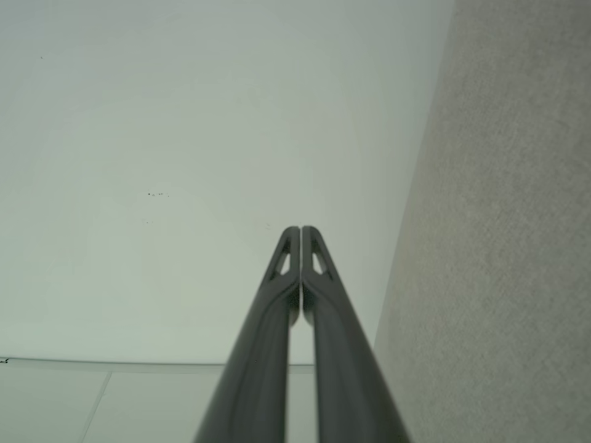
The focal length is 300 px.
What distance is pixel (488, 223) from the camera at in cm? 22.8 centimetres.
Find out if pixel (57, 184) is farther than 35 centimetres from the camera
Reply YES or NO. YES.
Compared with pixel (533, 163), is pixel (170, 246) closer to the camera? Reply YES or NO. NO.
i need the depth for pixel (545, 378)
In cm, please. 17.0 centimetres.
